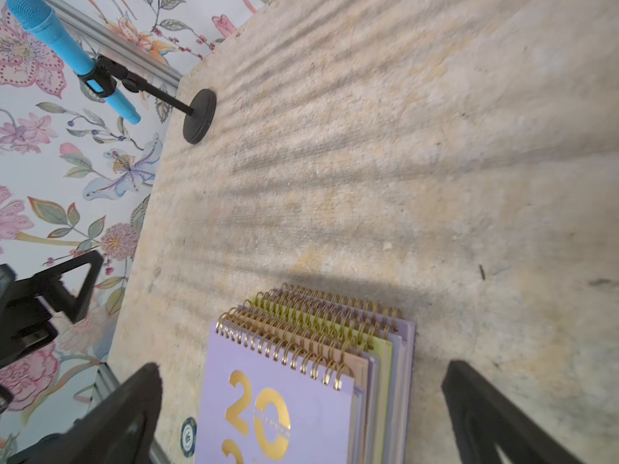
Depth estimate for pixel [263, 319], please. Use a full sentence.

The distance from the camera to pixel [263, 319] comes out to 24.7cm.

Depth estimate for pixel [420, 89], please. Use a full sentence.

The distance from the camera to pixel [420, 89] comes out to 25.6cm.

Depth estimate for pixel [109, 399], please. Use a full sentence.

The distance from the camera to pixel [109, 399] comes out to 7.7cm.

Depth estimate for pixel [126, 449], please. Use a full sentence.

The distance from the camera to pixel [126, 449] comes out to 7.6cm.

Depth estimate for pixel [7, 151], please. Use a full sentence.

The distance from the camera to pixel [7, 151] comes out to 57.5cm.

